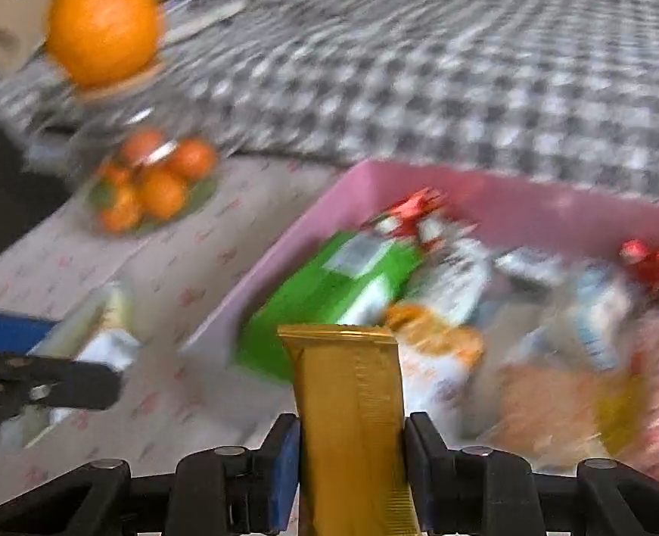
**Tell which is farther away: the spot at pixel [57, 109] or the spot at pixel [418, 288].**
The spot at pixel [57, 109].

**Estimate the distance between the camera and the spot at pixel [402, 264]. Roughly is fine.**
12 in.

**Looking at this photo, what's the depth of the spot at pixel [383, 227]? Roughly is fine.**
13 in.

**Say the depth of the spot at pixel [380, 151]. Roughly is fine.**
17 in.

